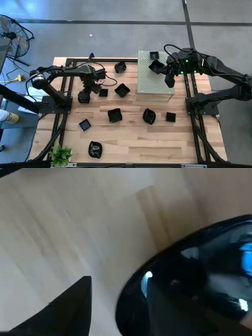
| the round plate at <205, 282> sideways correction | right: 47 mm |
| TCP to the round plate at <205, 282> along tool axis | 14 mm |
